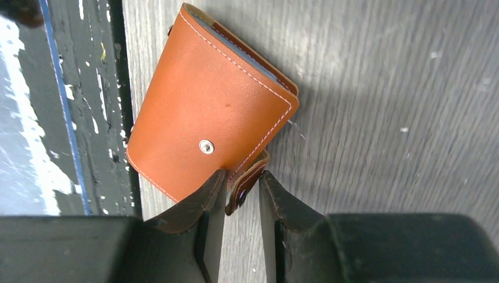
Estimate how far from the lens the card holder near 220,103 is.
roughly 12.4 cm

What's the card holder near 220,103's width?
roughly 7.3 cm

